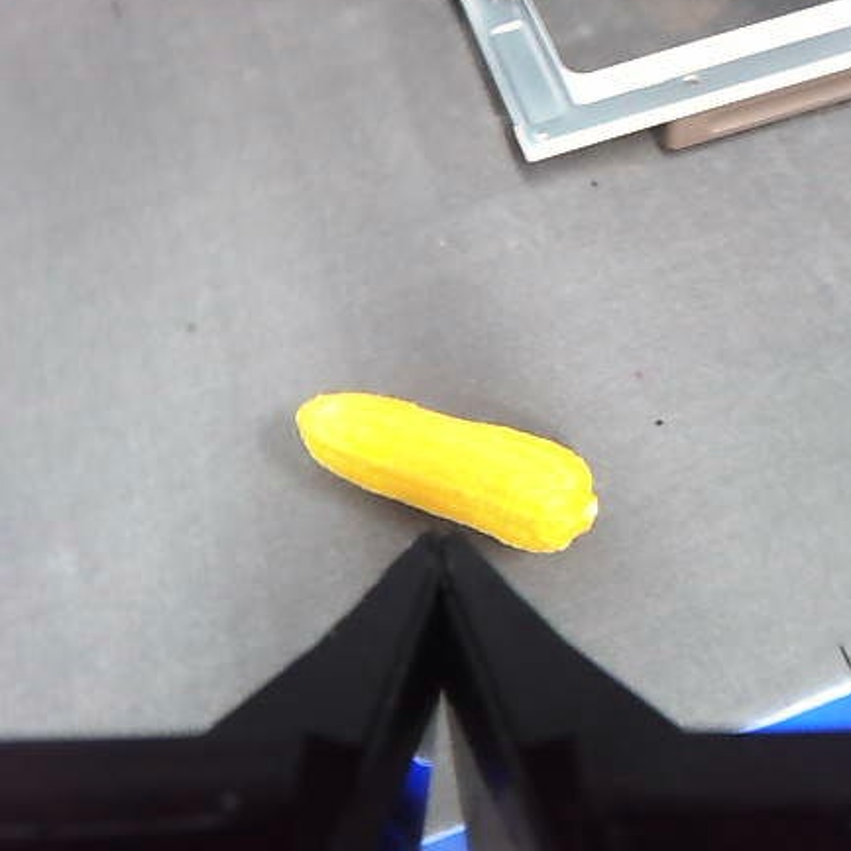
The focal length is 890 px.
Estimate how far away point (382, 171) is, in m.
0.48
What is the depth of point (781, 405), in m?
0.39
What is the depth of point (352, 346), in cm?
43.0
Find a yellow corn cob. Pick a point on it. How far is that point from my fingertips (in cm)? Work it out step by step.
Where the fingertips would meet: pixel (446, 594), depth ≈ 12.3 cm
Yellow corn cob: pixel (506, 482), depth ≈ 34.6 cm
Ahead = object depth - fingertip depth = 34.6 - 12.3 = 22.3 cm
Right of the fingertips ≈ 2.5 cm
Down from the fingertips ≈ 1.0 cm
Total distance = √(ahead² + right² + down²) = √(22.3² + 2.5² + 1.0²) = 22.5 cm
